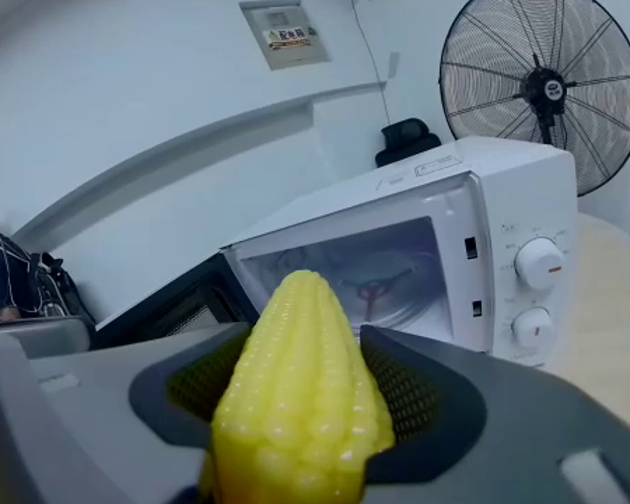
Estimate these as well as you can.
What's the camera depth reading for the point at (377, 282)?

Roughly 0.432 metres.

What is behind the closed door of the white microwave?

The microwave's door is actually open, and its inside can be seen.

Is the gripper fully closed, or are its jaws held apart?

The gripper is partly open, with its jaws held apart around an object.

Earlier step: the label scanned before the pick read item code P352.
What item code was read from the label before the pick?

P352

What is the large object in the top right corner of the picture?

It is a fan with a round wire cage.

